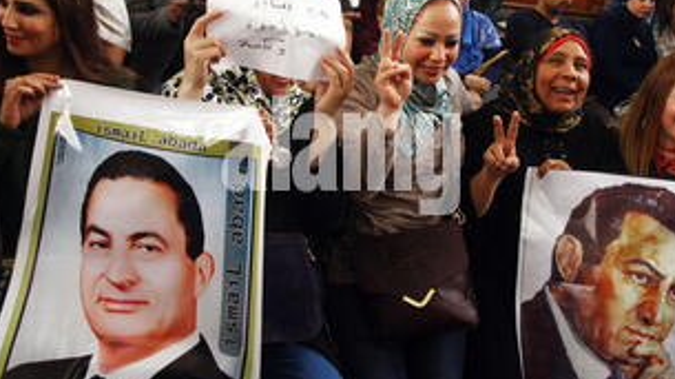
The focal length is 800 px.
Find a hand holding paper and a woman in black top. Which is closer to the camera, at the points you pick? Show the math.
Hand holding paper: pixel (275, 25), depth ≈ 164.6 cm
Woman in black top: pixel (499, 238), depth ≈ 194.1 cm
Compare the depths: 164.6 < 194.1
Closer: hand holding paper
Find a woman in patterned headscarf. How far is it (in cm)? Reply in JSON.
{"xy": [399, 211], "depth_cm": 187.1}
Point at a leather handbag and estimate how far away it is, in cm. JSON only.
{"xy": [417, 280], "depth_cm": 175.5}
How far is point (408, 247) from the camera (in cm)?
179.5
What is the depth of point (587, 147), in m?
2.049
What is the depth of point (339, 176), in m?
1.760
